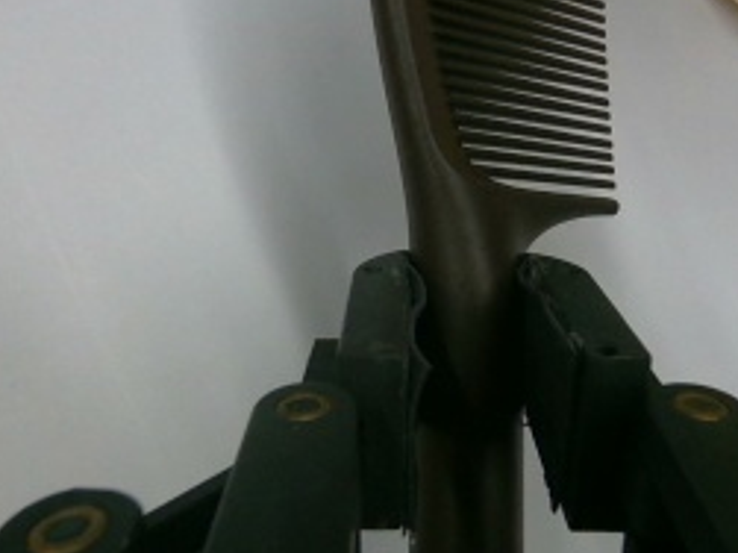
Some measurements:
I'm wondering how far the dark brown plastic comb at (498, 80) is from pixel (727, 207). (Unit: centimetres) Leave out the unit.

10.7

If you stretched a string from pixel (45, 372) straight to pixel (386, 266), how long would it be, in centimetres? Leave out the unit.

8.4

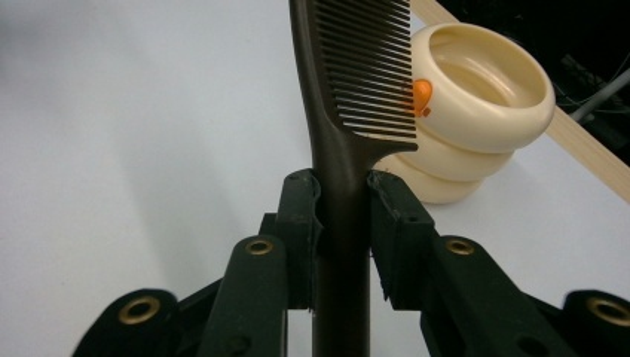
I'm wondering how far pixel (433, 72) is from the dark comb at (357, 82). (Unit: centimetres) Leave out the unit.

9.7

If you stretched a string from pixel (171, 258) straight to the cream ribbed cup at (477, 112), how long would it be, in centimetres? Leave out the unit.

19.8

